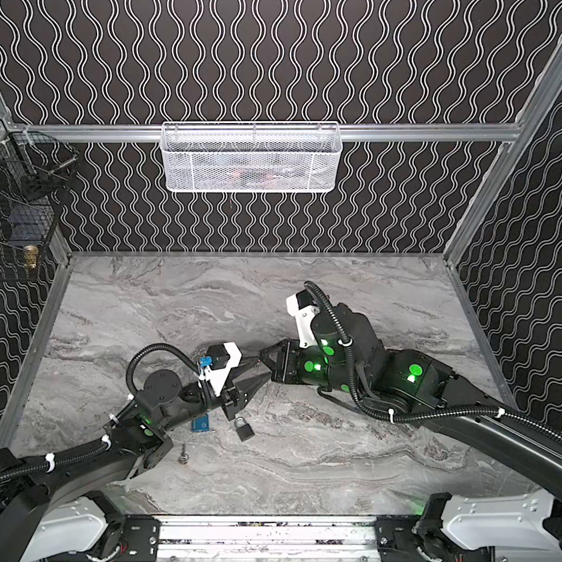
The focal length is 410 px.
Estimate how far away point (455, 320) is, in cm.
107.9
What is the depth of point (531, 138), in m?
0.932
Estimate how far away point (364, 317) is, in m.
0.495
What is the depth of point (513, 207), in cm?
99.9
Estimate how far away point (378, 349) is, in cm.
51.5
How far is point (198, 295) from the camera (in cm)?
113.0
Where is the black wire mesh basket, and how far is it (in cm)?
(3, 217), 95.6 cm
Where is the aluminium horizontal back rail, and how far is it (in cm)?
(12, 131), 92.2 cm
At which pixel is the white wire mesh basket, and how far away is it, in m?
(285, 161), 0.962 m
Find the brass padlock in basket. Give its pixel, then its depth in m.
(30, 250), 0.824 m
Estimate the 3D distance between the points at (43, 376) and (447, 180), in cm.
113.0
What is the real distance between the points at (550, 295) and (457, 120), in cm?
44.1
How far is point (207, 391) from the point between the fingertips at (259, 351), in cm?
10.9
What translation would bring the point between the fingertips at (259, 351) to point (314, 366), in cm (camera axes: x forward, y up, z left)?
-11.5, -0.6, -7.2
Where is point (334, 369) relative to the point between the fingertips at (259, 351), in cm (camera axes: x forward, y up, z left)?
-16.6, -0.1, -8.8
